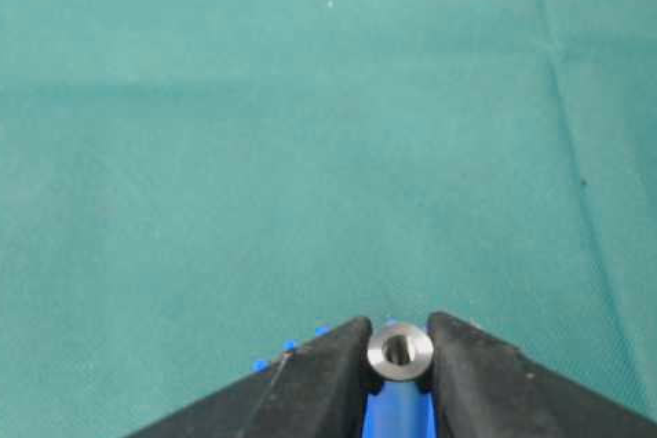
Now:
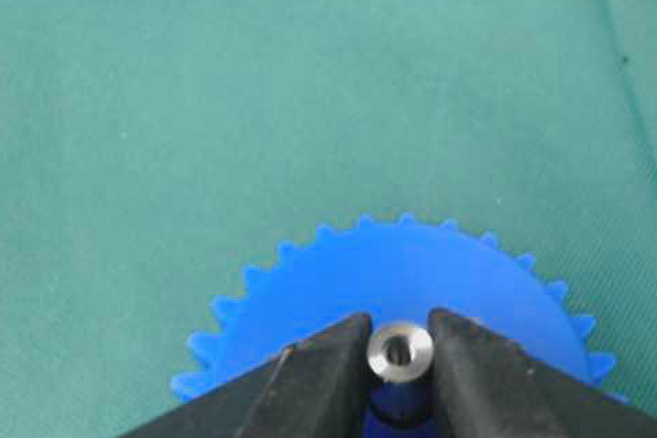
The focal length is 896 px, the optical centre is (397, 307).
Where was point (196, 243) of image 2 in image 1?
[214, 330]
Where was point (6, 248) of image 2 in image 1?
[54, 329]
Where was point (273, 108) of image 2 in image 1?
[284, 216]
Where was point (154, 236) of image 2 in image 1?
[180, 323]
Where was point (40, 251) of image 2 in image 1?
[83, 332]
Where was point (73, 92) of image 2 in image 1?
[116, 197]
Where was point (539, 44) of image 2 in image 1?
[511, 168]
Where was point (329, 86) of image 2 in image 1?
[332, 198]
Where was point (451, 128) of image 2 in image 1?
[433, 238]
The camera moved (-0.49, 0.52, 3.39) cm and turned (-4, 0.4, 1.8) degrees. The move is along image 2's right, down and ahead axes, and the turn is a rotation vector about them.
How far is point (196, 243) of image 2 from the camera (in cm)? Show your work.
Match in image 1: (214, 330)
Lens distortion: small
Corrected for the turn = (214, 330) rotated by (4, -0.4, -1.8) degrees = (207, 273)
Disparity in y = 273 - 243 = 30 px
Pixels from centre = 273 - 307 = -34 px
Depth = (focal length * move down - pixels from centre * move ahead) / disparity = (896 * 0.52 - (-34) * 3.39) / 30 = (465.92 - (-115.26)) / 30 = 581.18 / 30 = 19.4 cm
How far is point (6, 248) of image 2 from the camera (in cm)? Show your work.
Match in image 1: (54, 329)
Lens distortion: small
Corrected for the turn = (54, 329) rotated by (4, -0.4, -1.8) degrees = (47, 277)
Disparity in x = 47 - 6 = 41 px
Pixels from centre = 47 - 397 = -350 px
Depth = (focal length * move right - pixels from centre * move ahead) / disparity = (896 * (-0.49) - (-350) * 3.39) / 41 = (-439.04 - (-1186.5)) / 41 = 747.46 / 41 = 18.2 cm
